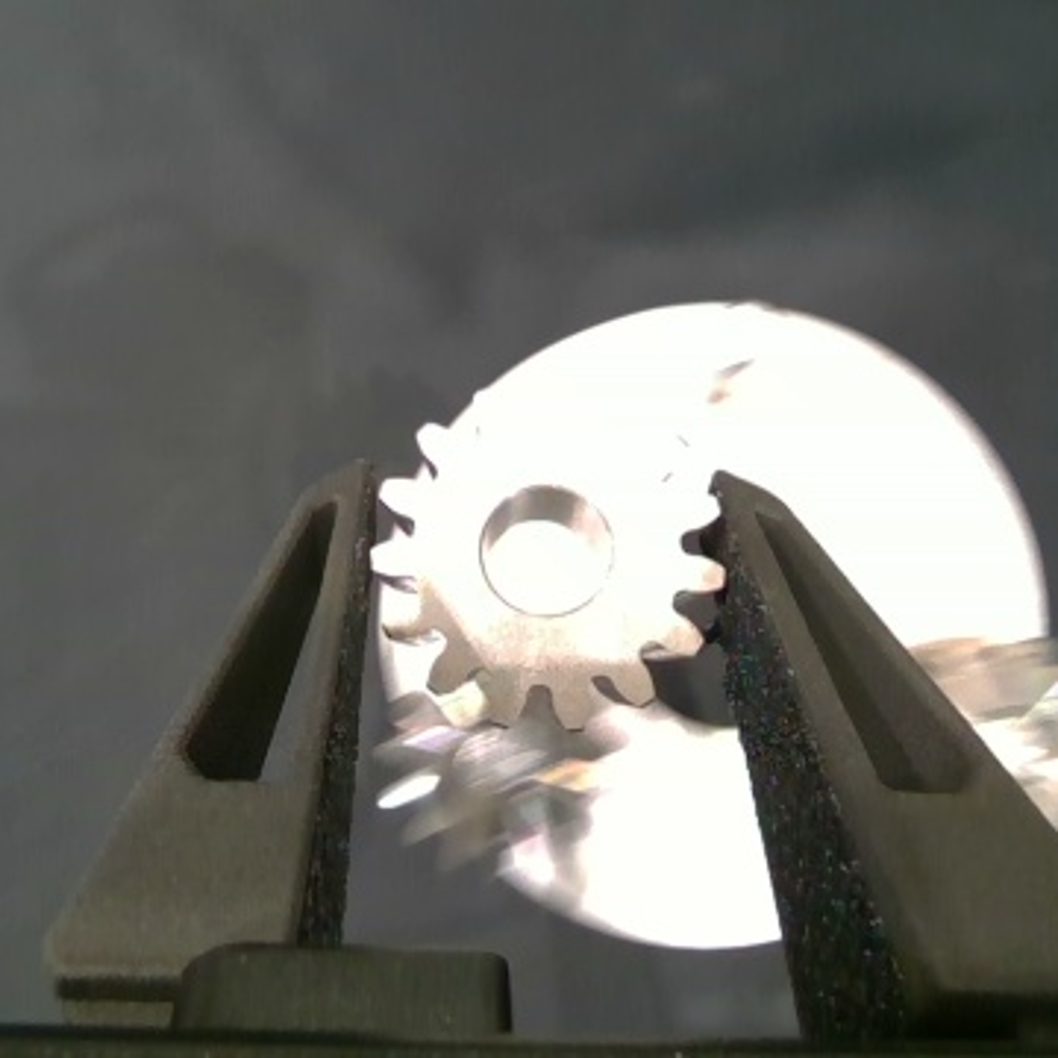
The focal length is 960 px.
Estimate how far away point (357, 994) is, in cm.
6.0
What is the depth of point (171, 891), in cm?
6.8
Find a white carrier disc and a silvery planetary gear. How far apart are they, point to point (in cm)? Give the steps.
White carrier disc: pixel (841, 442), depth: about 21.5 cm
Silvery planetary gear: pixel (542, 574), depth: about 11.4 cm
Gap in the image plane: about 8.1 cm
Depth gap = 21.5 - 11.4 = 10.1 cm
Straight-line distance = sqrt(gap in the image plane^2 + depth gap^2) = sqrt(8.1^2 + 10.1^2) = 12.9 cm
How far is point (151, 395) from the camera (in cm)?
22.0
